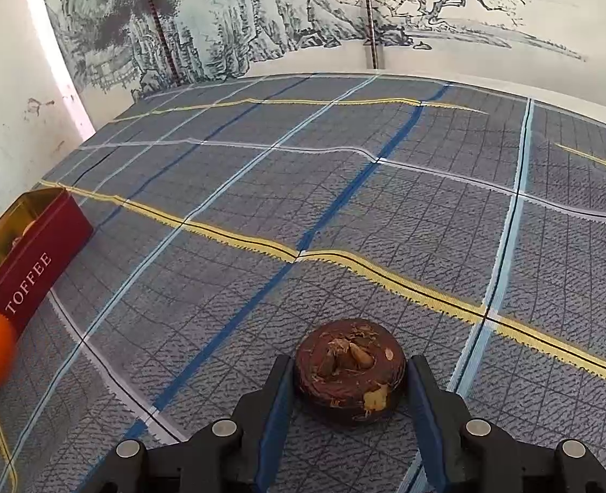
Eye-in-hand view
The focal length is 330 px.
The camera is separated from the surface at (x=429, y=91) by 13.1in.
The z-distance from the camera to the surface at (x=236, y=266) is 7.2in.
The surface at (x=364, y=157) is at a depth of 9.5in.
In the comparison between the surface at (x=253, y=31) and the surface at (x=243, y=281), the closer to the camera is the surface at (x=243, y=281).
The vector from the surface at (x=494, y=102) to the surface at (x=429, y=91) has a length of 3.0in.
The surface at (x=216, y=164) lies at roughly 11.4in from the camera.
